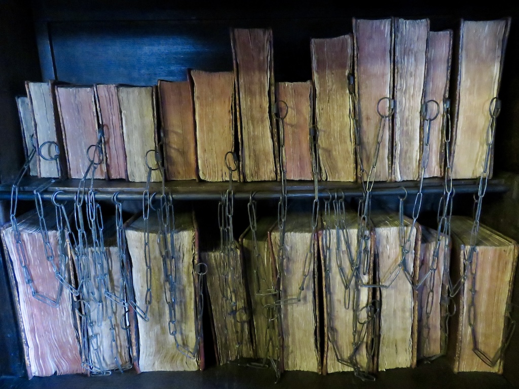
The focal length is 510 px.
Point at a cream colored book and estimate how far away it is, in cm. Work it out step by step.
Position in the image: (157, 306)
Endpoints: (156, 218), (169, 370)
Size in the image = sqrt((169 - 156)^2 + (370 - 218)^2) = 153 px
Actual size ≈ 34.2 cm
Depth = focal length * actual size / size in the image = 510 * 34.2 / 153 = 114.0 cm
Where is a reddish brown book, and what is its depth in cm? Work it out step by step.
Position in the image: (373, 92)
Endpoints: (373, 19), (374, 179)
Size in the image = sqrt((374 - 373)^2 + (179 - 19)^2) = 160 px
Actual size ≈ 32.8 cm
Depth = focal length * actual size / size in the image = 510 * 32.8 / 160 = 104.5 cm
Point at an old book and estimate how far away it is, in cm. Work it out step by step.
Position in the image: (408, 95)
Endpoints: (405, 180), (411, 20)
Size in the image = sqrt((411 - 405)^2 + (180 - 20)^2) = 160 px
Actual size ≈ 33.0 cm
Depth = focal length * actual size / size in the image = 510 * 33.0 / 160 = 105.2 cm
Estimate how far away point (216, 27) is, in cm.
124.8
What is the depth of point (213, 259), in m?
1.147
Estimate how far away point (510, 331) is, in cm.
111.8
